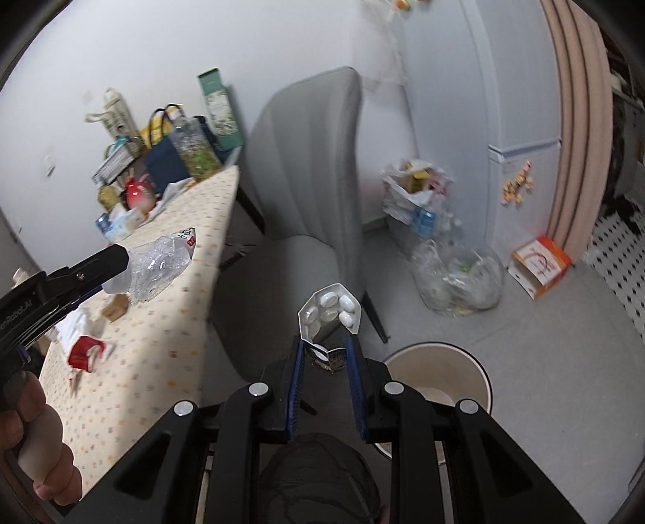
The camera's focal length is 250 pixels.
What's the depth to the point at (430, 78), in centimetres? About 66.5 centimetres from the camera.
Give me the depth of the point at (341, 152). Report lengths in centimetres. The camera is 38.6 centimetres from the point at (341, 152).
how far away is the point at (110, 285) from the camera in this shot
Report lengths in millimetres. It's about 119 millimetres away.
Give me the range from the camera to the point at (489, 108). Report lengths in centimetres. Roughly 50.2 centimetres.
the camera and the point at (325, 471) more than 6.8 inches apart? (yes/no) yes
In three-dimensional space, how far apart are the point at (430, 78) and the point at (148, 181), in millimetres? roughly 1092 millimetres
